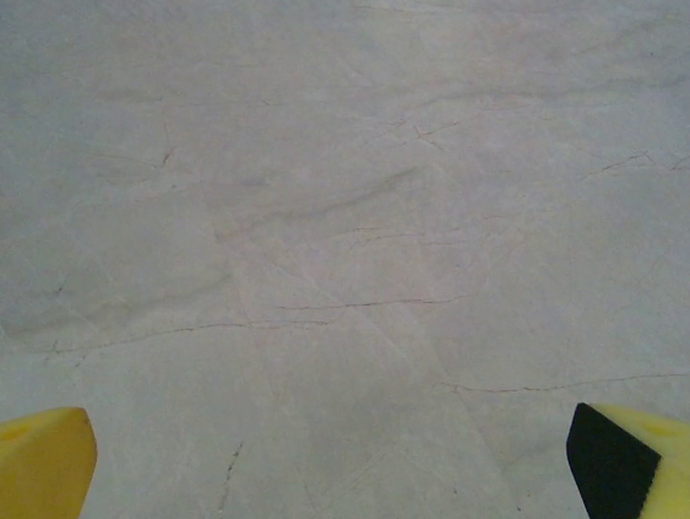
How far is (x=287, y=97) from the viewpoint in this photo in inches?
10.21

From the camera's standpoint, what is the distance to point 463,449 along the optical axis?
0.149 metres

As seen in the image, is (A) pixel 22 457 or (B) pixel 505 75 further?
(B) pixel 505 75

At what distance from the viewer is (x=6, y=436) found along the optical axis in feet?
0.248

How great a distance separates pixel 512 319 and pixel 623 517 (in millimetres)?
96

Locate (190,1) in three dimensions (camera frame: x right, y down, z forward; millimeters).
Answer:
(-111, -184, 334)

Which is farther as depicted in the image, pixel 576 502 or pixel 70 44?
pixel 70 44

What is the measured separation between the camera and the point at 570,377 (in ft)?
0.526

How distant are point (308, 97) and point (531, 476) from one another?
8.01 inches

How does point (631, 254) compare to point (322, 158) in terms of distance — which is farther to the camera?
point (322, 158)

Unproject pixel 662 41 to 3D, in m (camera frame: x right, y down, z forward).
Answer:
(0.172, -0.118, 0.264)

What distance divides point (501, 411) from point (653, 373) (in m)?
0.051

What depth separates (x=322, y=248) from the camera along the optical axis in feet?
0.647

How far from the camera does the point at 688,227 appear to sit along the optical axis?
0.192 metres

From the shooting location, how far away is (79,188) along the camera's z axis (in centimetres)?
22.9

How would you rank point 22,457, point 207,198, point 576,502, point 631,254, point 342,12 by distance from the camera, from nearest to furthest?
point 22,457, point 576,502, point 631,254, point 207,198, point 342,12

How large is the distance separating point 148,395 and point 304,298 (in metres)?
0.065

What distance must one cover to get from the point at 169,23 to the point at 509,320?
0.293 meters

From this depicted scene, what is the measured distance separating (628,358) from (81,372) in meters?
0.190

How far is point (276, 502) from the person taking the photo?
144 millimetres

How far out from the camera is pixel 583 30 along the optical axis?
0.276m

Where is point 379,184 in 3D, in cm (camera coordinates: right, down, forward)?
(1.5, -3.4, 21.6)

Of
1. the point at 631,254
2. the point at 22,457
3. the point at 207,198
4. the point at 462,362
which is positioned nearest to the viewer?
the point at 22,457
